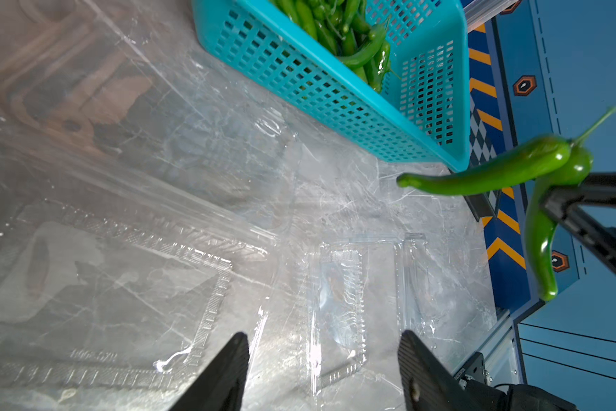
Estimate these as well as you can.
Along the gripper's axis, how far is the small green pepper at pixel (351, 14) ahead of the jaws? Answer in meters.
0.274 m
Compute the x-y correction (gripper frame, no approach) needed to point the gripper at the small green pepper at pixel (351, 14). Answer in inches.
Right: 1.1 in and up: 6.0 in
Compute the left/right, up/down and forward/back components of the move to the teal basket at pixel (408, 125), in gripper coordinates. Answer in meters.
Right: 0.077 m, up: 0.053 m and forward: 0.174 m
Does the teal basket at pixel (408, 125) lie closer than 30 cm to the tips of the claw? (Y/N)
Y
